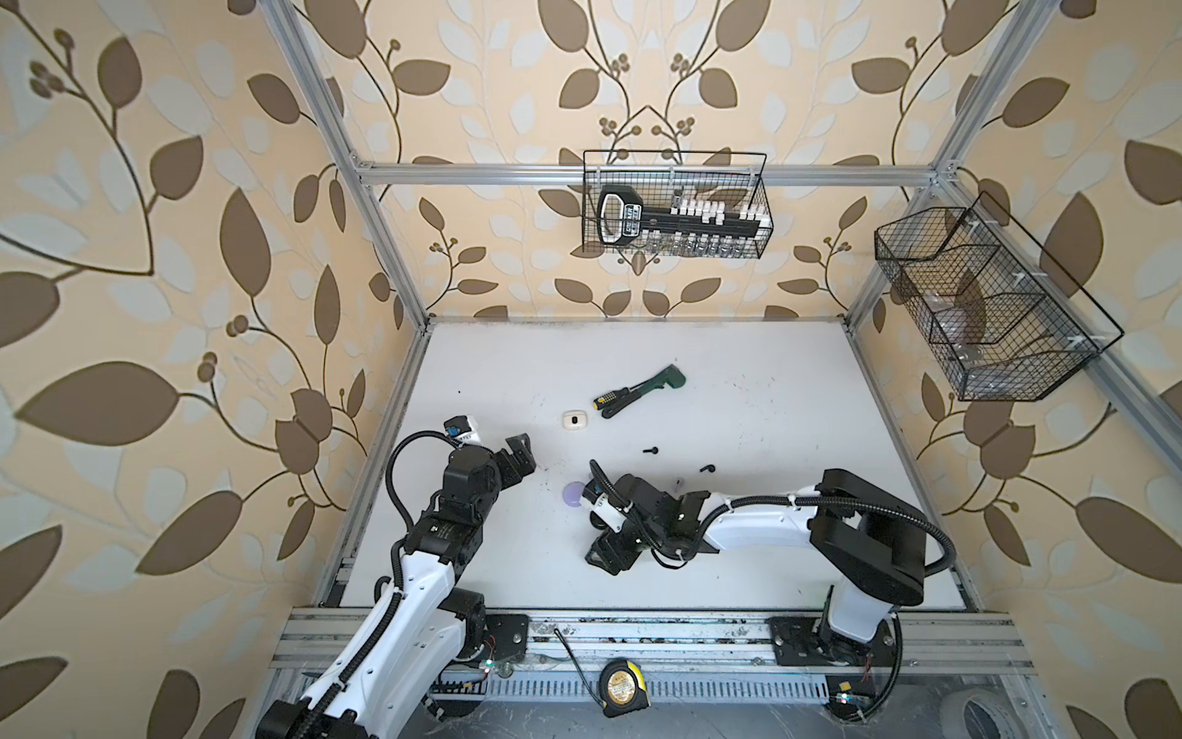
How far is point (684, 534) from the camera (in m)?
0.628
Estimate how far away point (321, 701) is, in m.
0.418
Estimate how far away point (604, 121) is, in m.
0.871
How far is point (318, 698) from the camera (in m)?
0.421
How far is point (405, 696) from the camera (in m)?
0.519
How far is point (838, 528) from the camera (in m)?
0.462
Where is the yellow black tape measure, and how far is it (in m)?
(623, 688), 0.682 m
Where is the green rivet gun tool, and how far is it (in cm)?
(609, 403), 103.2 cm
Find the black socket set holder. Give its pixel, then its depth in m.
(622, 215), 0.848 m
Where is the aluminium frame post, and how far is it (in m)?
(1003, 68), 0.769 m
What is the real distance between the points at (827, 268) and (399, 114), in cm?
101.3
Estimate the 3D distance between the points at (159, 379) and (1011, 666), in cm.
130.3
